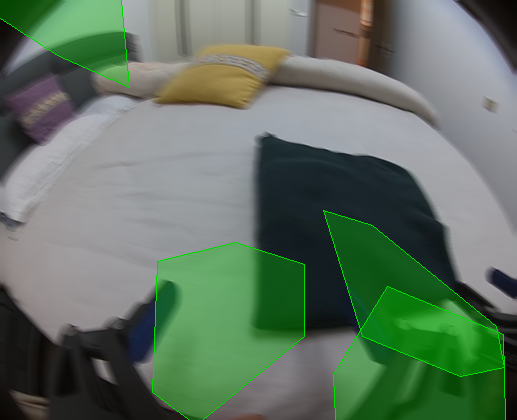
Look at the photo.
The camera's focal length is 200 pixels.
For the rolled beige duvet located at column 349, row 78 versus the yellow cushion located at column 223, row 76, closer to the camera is the yellow cushion.
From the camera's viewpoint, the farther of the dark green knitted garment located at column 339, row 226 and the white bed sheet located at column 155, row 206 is the white bed sheet.
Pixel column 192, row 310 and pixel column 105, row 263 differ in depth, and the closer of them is pixel column 192, row 310.
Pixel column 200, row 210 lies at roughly 246 millimetres from the camera.
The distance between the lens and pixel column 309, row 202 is 199 millimetres.
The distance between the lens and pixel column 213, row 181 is 283 millimetres.
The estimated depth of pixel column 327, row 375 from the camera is 123 millimetres.
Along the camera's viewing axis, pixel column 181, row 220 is 235 millimetres out.
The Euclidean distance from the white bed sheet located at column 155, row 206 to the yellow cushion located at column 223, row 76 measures 525 millimetres.
